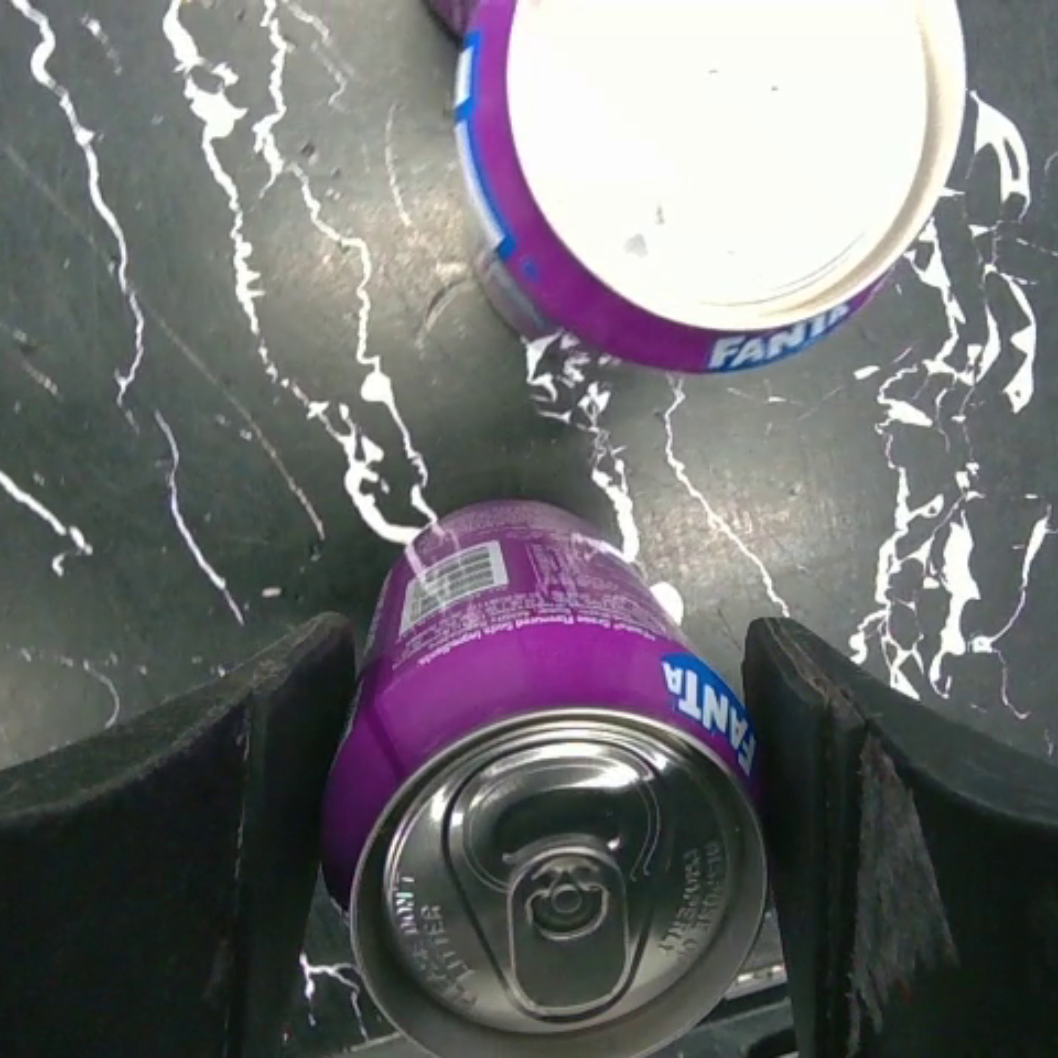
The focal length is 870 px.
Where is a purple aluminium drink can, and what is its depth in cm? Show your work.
Location: (704, 177)
Edge pixels: (468, 186), (942, 186)
Size in the image = 942 - 468 = 474 px
Actual size ≈ 5.9 cm
Distance from the camera = focal length * actual size / size in the image = 870 * 5.9 / 474 = 10.8 cm
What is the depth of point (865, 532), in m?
0.235
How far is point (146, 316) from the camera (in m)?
0.199
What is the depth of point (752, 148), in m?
0.101
